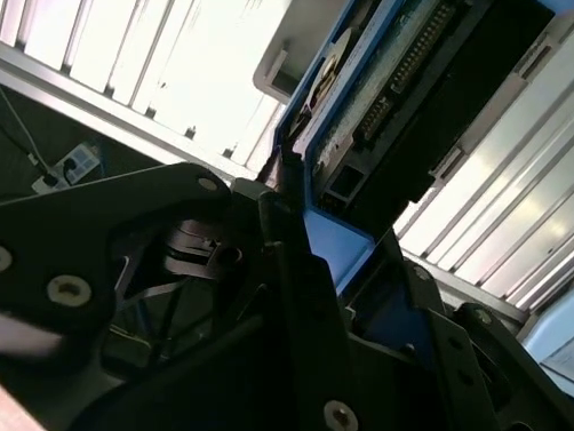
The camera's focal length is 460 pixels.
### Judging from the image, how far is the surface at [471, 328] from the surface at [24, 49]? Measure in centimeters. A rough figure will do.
about 43cm

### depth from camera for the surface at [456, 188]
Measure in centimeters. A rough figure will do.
about 45cm

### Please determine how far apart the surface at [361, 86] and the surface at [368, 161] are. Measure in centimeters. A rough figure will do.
about 3cm

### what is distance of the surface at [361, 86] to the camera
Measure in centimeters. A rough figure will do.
about 14cm

